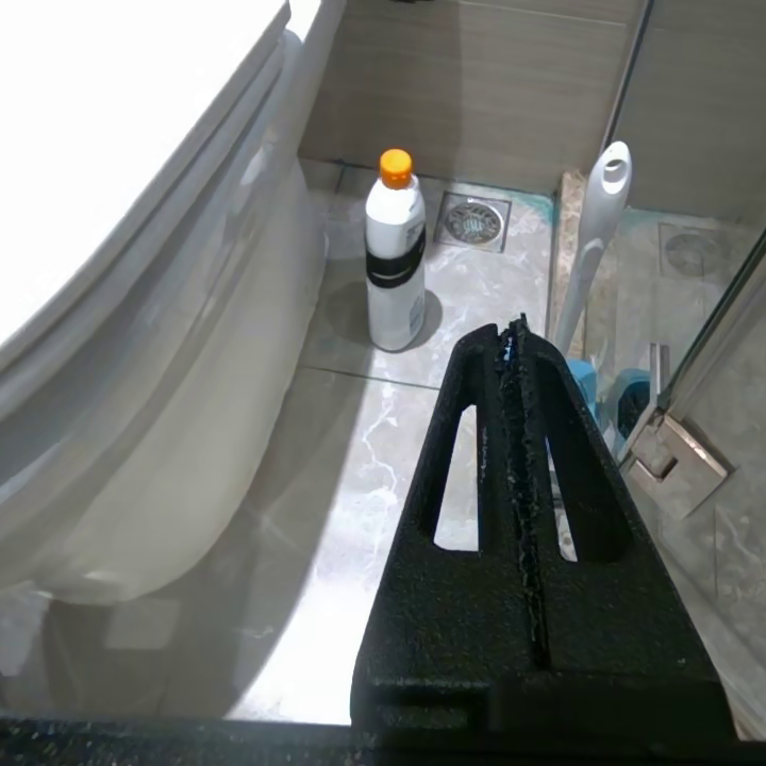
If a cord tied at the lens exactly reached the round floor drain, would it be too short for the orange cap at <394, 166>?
no

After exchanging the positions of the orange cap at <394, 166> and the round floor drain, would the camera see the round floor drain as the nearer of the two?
yes

